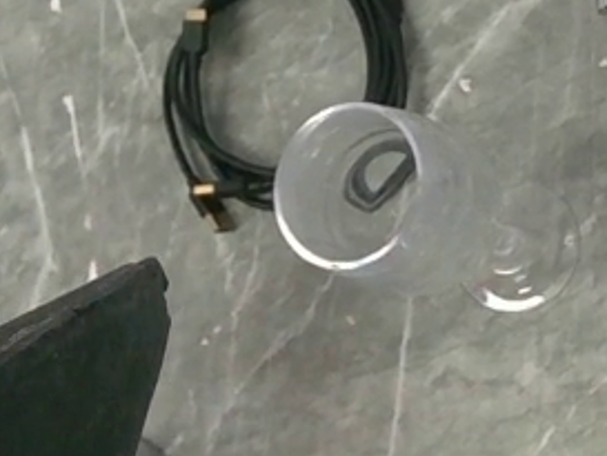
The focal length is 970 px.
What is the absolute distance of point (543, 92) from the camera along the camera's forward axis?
0.489 meters

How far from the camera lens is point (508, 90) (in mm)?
499

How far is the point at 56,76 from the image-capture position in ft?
2.181

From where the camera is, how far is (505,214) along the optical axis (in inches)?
19.26

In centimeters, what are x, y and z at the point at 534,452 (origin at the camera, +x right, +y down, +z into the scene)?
(11.4, 11.0, 46.7)

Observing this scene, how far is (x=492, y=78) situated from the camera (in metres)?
0.505

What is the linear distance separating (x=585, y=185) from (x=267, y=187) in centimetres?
18.2

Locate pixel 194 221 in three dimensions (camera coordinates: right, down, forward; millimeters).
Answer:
(-61, -5, 591)

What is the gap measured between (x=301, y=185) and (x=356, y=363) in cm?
19.7

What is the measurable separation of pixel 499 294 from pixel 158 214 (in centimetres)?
22.3

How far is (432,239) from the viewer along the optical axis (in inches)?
13.21

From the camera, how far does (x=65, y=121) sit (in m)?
0.656

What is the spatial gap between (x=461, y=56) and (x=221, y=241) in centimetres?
17.7

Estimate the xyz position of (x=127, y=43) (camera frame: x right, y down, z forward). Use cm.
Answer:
(-10.8, -11.8, 63.8)

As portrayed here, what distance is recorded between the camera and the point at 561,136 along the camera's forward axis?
1.576ft

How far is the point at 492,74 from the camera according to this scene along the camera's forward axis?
0.505m

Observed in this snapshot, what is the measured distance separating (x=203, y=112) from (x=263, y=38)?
57 millimetres

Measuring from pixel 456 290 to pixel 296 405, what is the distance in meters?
0.111
